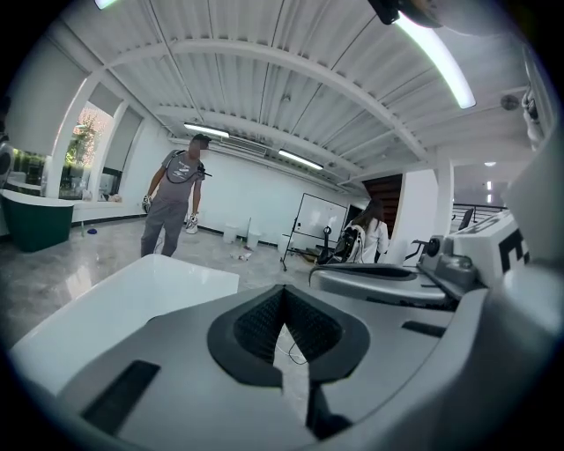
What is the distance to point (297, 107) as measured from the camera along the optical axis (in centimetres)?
180.0

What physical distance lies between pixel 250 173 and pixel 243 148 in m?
0.830

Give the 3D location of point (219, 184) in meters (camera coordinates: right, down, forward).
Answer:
(-1.913, -1.137, 3.830)

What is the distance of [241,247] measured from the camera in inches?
136.68

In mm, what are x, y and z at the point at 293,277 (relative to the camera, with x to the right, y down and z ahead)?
(237, 1109, 2472)

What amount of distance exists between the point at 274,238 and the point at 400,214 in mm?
3510

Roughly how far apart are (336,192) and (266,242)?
122.93 inches

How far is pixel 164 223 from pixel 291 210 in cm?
360.2

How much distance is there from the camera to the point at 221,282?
0.878 meters

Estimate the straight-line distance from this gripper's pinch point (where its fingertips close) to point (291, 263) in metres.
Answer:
3.304

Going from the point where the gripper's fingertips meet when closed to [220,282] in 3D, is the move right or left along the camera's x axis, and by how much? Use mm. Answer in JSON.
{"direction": "left", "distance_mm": 454}

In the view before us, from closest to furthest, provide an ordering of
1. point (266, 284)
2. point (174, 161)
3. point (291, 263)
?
point (174, 161) < point (266, 284) < point (291, 263)

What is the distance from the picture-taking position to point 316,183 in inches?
176.96

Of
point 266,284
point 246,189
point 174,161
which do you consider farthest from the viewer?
point 246,189

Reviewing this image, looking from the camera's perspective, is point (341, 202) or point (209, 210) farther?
point (341, 202)

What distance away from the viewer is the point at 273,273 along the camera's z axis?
245.3 centimetres

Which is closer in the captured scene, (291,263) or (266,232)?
(291,263)

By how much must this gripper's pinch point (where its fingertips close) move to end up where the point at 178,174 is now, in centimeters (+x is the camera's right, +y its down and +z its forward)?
(-106.6, -53.0, 101.5)

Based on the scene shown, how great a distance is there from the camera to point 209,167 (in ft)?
12.115

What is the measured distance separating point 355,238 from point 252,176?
3.606 metres

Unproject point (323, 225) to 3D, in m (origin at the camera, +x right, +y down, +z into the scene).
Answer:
(0.982, 0.110, 3.023)

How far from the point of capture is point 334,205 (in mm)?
3042

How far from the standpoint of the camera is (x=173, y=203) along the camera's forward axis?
1.177 metres

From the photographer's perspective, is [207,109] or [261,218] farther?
[261,218]

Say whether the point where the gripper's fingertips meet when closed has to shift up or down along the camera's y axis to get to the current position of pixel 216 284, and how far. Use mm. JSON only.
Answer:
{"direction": "down", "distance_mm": 410}

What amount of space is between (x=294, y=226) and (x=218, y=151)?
3289mm

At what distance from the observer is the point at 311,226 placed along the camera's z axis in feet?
9.751
